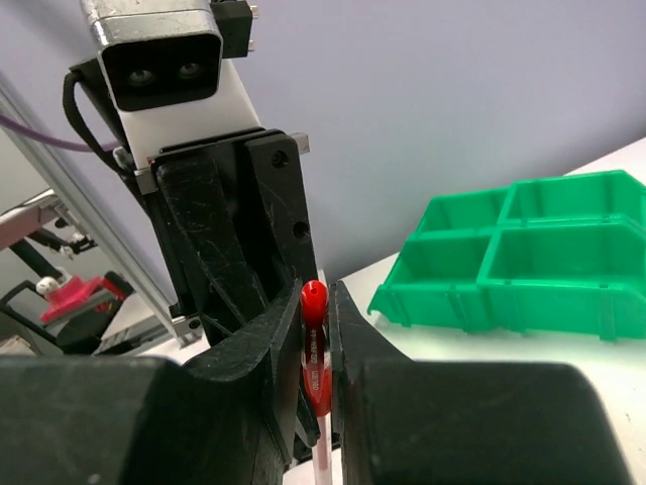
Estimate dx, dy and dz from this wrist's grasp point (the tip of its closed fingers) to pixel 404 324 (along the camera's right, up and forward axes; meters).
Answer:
(0.108, -0.101, 0.412)

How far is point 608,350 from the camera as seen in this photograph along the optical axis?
0.406 meters

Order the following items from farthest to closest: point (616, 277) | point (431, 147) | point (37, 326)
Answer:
point (37, 326) → point (431, 147) → point (616, 277)

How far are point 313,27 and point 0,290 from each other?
1952 mm

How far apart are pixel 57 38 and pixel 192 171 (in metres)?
0.604

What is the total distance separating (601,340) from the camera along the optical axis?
41.7 centimetres

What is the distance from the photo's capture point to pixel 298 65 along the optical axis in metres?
0.630

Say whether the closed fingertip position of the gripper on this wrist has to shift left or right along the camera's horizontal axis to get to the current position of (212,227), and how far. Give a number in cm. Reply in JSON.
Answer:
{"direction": "left", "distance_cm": 4.1}

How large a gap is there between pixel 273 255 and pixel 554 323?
1.290ft

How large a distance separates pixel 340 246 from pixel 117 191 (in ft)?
1.335

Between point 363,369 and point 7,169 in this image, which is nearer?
point 363,369

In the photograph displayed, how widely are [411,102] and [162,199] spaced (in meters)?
0.595

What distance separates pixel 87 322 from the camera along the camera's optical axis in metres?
1.518

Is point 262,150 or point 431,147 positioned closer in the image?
point 262,150

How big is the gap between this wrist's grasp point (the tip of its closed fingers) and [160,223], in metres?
0.082

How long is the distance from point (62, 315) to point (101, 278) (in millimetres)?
161

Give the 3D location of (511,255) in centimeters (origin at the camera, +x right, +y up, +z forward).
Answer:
(23.8, -2.0, 52.2)

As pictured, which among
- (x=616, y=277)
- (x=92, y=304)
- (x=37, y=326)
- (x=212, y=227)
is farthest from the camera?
(x=37, y=326)

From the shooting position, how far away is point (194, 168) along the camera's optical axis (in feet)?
0.505

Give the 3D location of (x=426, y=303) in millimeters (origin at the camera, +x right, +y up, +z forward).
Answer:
(123, -83, 513)

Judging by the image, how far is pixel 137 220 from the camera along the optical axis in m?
0.696

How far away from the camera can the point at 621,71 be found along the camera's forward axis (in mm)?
711

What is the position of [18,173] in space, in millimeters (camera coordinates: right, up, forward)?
(-1327, 281, 1660)

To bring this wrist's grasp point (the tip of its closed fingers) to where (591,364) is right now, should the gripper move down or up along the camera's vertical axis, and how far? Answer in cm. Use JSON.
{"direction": "down", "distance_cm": 10.8}

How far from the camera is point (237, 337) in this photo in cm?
9.0

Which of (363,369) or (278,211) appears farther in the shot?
(278,211)

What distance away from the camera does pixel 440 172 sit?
74.0cm
